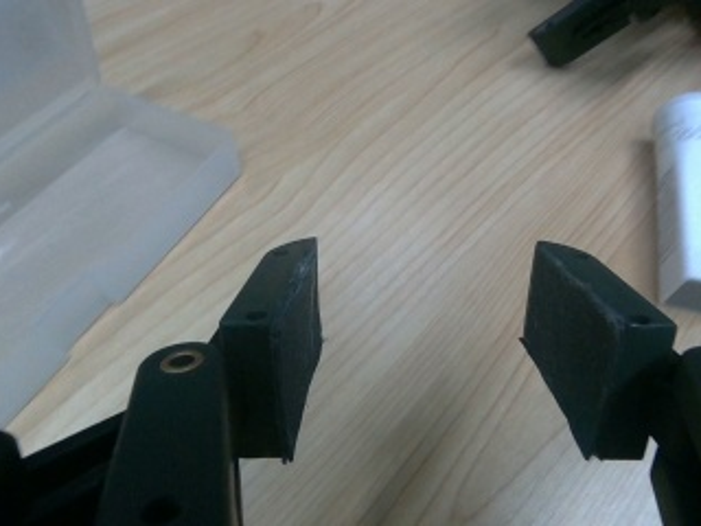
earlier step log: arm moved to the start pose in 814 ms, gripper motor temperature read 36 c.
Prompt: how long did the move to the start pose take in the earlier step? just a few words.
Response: it took 814 ms

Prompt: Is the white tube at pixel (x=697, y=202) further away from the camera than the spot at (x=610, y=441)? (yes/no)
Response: Yes

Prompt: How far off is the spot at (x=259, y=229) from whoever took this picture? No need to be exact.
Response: 184 mm

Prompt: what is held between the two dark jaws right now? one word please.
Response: nothing

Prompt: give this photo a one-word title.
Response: gripper

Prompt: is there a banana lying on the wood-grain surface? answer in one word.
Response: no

